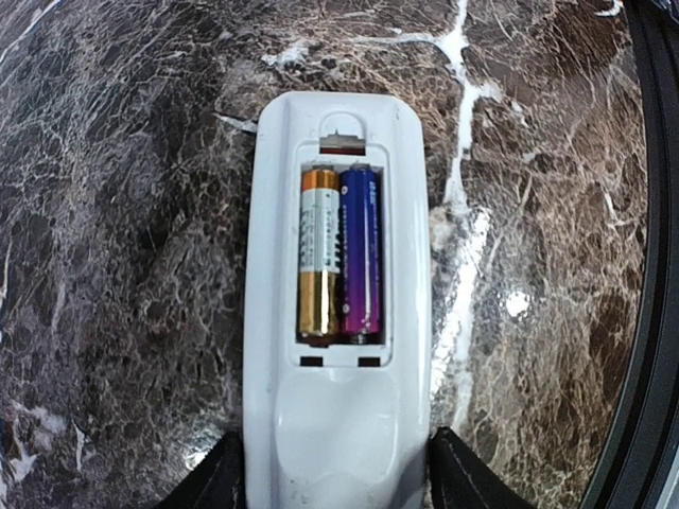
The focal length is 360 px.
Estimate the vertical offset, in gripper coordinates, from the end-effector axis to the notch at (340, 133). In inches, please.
up: 3.1 inches
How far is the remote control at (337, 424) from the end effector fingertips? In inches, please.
0.8 inches
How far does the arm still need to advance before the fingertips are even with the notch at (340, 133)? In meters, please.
0.039 meters
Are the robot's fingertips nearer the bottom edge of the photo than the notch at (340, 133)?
yes
